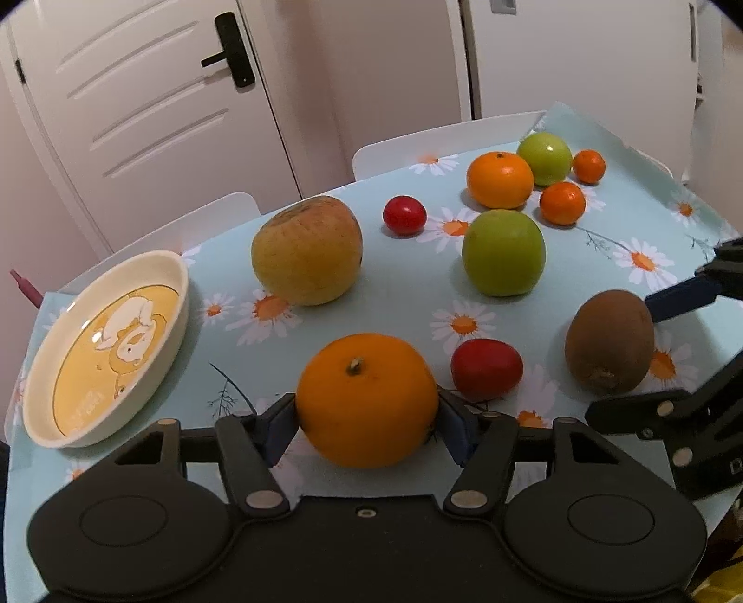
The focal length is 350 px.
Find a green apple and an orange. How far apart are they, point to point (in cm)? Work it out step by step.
Green apple: at (504, 252), depth ≈ 18.2 cm
Orange: at (367, 396), depth ≈ 12.1 cm
Offset in the image plane ≈ 10.2 cm
Depth offset = 18.2 − 12.1 = 6.1 cm
Distance = √(offset in the image plane² + depth offset²) = √(10.2² + 6.1²) = 11.9 cm
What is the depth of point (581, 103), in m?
0.43
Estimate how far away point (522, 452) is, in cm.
9.2
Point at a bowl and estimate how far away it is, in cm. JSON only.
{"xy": [109, 350], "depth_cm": 24.2}
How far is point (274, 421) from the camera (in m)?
0.11
